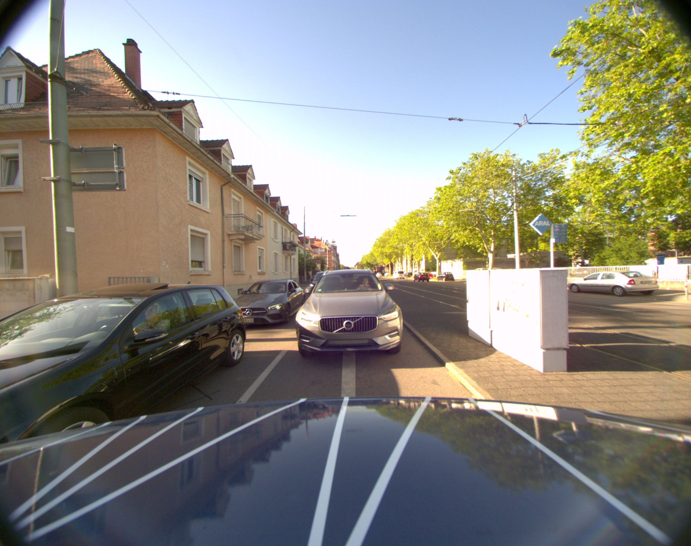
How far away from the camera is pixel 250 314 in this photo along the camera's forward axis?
23.1 feet

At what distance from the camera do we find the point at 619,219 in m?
38.9

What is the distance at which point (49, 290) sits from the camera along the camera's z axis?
5.87 metres

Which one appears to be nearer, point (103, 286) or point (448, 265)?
point (103, 286)

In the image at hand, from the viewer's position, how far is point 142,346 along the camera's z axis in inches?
112

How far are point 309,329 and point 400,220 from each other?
59.9 meters

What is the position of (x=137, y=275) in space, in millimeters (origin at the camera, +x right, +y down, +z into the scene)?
(-7975, -15, 9250)

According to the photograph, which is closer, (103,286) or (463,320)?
(463,320)

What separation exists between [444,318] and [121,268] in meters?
11.9

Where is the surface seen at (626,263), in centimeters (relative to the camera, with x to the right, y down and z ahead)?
(2476, -111, 2149)

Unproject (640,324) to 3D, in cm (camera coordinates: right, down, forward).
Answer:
(776, 128, 641)

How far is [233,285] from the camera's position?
15.2 m

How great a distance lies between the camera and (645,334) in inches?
214

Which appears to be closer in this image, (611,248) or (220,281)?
(220,281)

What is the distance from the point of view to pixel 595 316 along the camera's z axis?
7605mm

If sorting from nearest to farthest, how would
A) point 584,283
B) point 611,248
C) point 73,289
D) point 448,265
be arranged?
1. point 73,289
2. point 584,283
3. point 611,248
4. point 448,265

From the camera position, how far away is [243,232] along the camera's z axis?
14457 mm

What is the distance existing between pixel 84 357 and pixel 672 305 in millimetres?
18362

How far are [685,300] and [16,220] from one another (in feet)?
93.9

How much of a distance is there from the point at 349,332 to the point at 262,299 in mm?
4962

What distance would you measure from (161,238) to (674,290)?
27.3 metres

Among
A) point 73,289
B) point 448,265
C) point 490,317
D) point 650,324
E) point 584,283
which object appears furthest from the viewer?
point 448,265

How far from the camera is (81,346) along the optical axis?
3.17 metres
